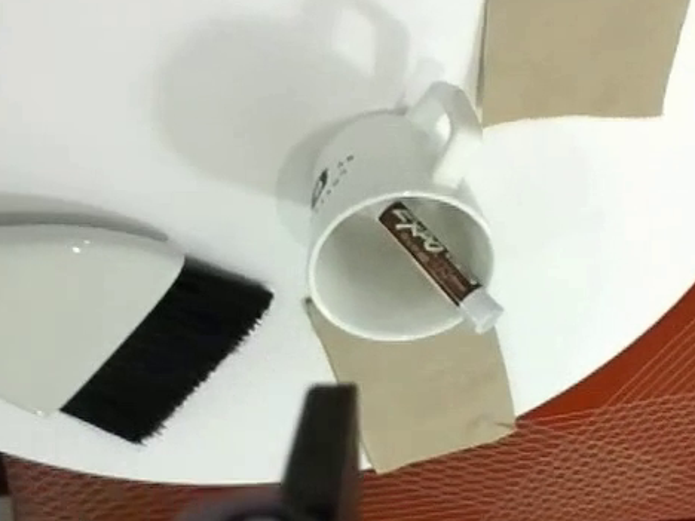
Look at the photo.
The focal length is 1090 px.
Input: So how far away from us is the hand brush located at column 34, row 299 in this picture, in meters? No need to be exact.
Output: 0.61 m from the camera.
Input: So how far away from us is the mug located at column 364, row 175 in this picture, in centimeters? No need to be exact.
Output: Approximately 52 cm.
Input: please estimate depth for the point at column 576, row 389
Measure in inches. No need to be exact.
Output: The depth is 45 in.
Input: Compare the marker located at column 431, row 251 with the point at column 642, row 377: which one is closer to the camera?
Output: The closer one is the marker located at column 431, row 251.
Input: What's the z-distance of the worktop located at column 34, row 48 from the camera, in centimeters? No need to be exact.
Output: The depth is 54 cm.
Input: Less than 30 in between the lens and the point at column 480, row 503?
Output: No.
